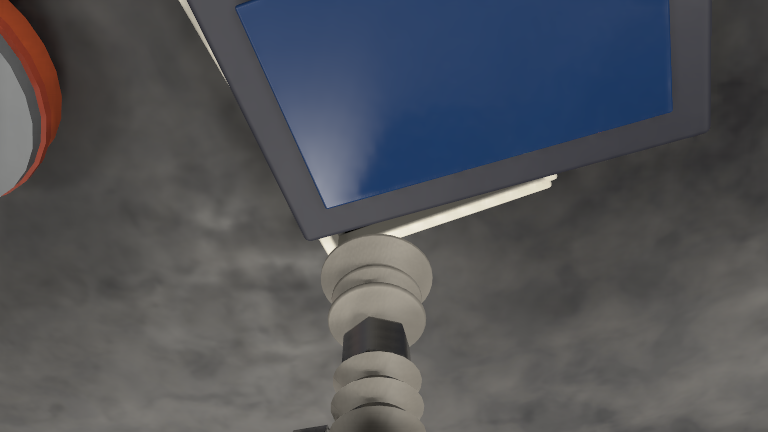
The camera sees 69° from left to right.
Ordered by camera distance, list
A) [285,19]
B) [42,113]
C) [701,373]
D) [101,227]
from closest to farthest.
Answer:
[285,19]
[42,113]
[101,227]
[701,373]

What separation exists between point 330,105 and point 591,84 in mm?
123

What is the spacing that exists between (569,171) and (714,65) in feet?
0.29

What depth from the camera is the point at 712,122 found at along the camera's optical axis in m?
0.30

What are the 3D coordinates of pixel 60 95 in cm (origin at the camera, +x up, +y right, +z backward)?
(6.3, -16.9, -28.9)

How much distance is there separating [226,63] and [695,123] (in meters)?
0.23

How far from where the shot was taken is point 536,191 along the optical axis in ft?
1.00

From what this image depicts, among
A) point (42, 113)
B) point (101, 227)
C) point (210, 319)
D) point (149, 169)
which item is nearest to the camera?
point (42, 113)

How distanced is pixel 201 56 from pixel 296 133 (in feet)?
0.21

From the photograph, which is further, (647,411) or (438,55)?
(647,411)

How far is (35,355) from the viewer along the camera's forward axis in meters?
0.40

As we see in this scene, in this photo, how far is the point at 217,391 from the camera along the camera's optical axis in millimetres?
422

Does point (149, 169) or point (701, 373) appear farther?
point (701, 373)

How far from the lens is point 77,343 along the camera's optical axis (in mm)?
391

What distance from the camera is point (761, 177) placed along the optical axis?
324 mm

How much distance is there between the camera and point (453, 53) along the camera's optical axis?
0.822 ft

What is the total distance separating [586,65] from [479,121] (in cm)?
5.4

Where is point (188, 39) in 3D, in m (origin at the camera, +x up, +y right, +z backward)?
(0.088, -0.097, -0.275)

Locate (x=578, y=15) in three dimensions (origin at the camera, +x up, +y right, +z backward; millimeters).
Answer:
(88, 85, -242)

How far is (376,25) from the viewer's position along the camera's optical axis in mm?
243

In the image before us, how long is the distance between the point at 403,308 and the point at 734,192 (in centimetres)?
30.2

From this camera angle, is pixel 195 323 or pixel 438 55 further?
pixel 195 323

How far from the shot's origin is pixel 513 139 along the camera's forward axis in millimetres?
275
